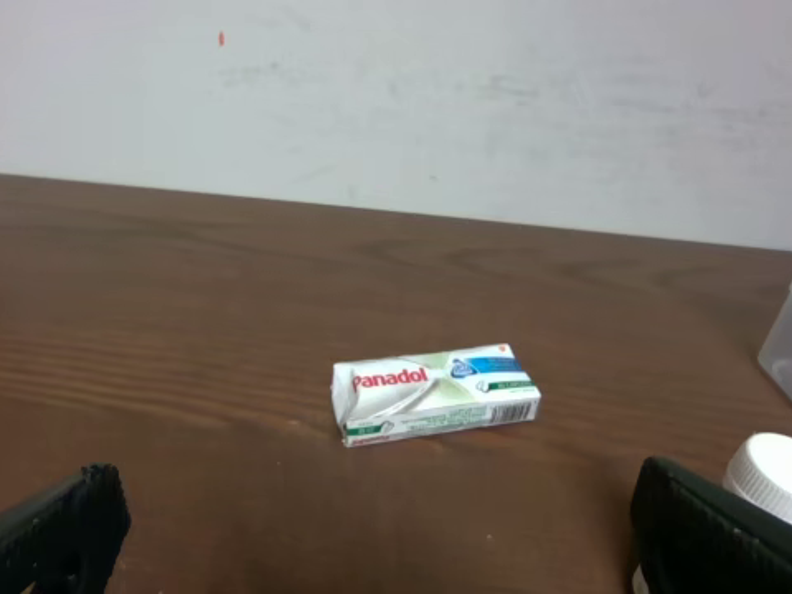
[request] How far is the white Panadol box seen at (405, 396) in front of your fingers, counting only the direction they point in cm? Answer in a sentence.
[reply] The forward distance from the fingertips along the tool axis to the white Panadol box is 18.8 cm.
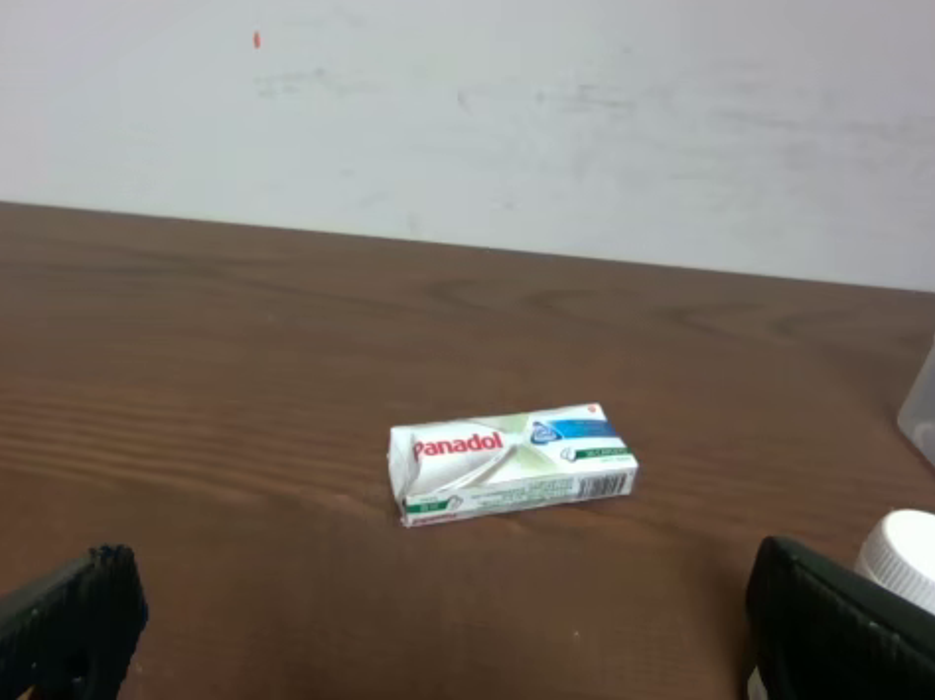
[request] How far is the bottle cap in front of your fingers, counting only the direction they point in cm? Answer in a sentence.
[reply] The forward distance from the fingertips along the tool axis to the bottle cap is 6.2 cm.
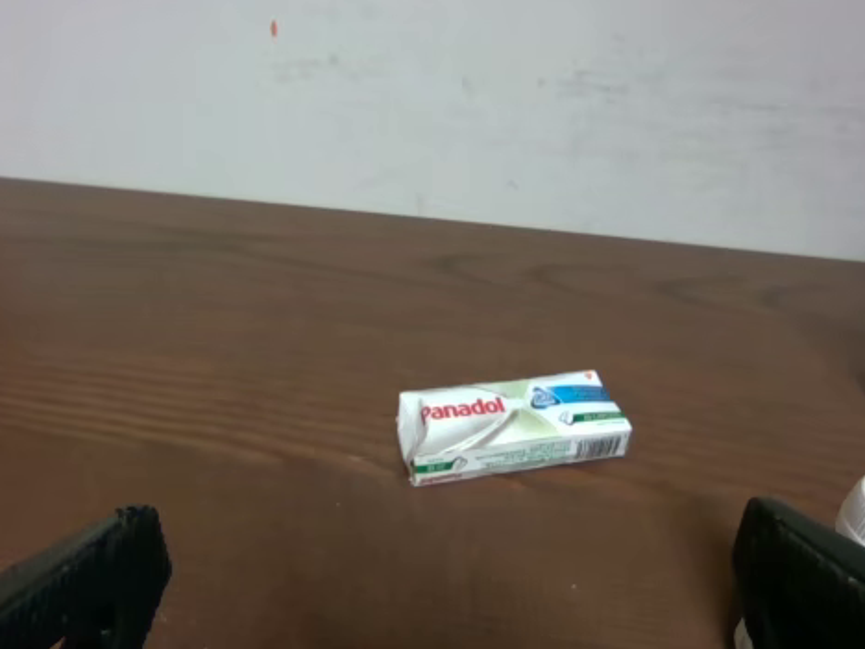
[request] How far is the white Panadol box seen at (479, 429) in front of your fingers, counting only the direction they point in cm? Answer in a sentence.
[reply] The forward distance from the fingertips along the tool axis to the white Panadol box is 18.9 cm.
